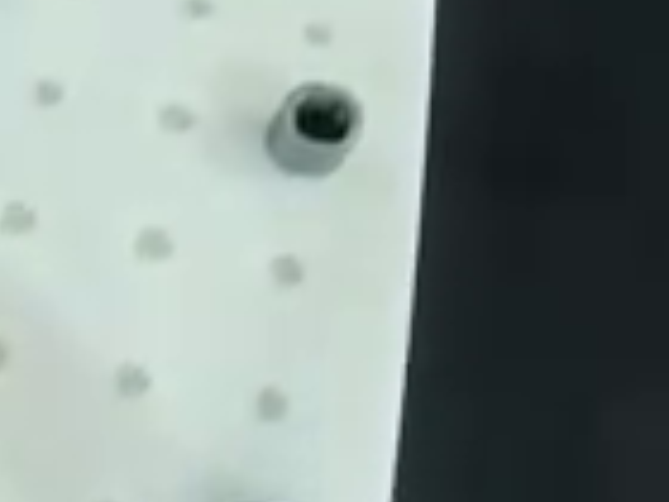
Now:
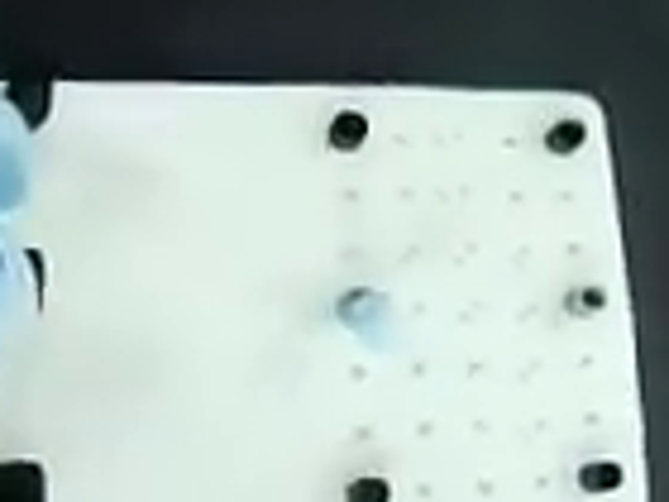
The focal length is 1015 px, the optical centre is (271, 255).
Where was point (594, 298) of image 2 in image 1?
[329, 125]
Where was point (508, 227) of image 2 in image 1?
out of view
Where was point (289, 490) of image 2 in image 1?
out of view
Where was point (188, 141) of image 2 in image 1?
out of view
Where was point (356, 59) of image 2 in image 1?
out of view
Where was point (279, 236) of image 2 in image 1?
out of view
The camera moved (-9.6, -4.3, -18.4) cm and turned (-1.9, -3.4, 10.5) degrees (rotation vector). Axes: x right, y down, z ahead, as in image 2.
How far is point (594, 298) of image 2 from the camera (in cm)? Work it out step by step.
In image 1: (329, 125)
Lens distortion: too large to triangulate
Depth ≈ 33.4 cm
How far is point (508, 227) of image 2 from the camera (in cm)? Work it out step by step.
In image 1: out of view, so can't triangulate
Depth ≈ 34.4 cm
